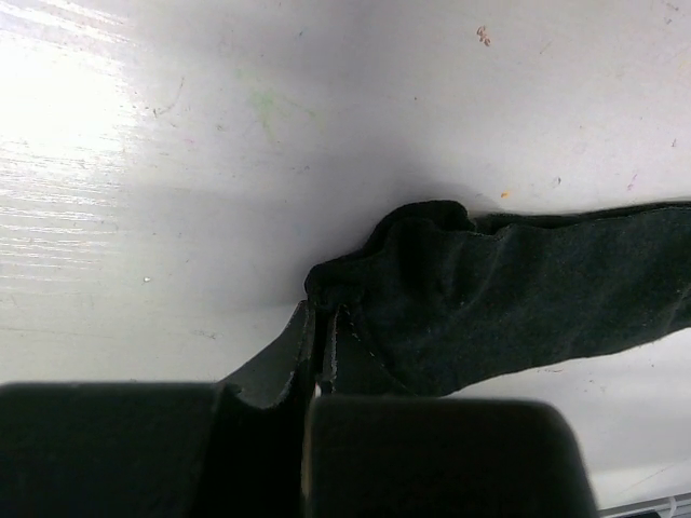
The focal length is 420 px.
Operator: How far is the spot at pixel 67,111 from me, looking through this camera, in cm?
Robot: 10.2 centimeters.
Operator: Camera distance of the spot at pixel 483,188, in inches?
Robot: 5.9 inches.
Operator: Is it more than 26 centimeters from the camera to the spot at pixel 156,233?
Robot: No.
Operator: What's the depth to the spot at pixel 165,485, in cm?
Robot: 3.0 centimeters.
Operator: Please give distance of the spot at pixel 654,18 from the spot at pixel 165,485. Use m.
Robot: 0.170 meters.
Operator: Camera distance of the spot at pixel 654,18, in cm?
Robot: 12.7 centimeters.
